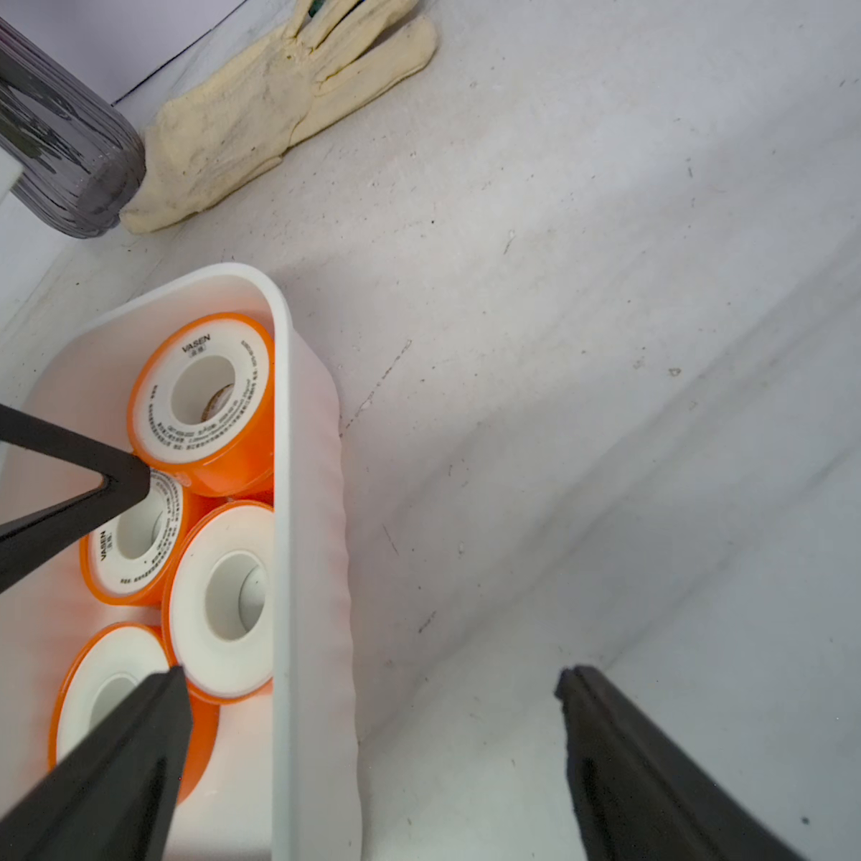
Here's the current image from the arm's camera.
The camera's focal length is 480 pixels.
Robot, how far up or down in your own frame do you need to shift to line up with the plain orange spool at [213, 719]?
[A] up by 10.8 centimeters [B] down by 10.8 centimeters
B
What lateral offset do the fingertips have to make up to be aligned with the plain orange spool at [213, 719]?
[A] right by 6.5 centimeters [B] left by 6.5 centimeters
B
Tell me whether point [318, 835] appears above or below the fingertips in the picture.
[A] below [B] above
A
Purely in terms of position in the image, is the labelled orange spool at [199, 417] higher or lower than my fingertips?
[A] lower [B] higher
B
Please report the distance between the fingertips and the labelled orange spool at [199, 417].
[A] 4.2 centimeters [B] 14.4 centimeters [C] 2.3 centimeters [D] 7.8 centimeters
B
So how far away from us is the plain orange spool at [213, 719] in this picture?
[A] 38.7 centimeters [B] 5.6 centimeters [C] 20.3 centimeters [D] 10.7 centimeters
C
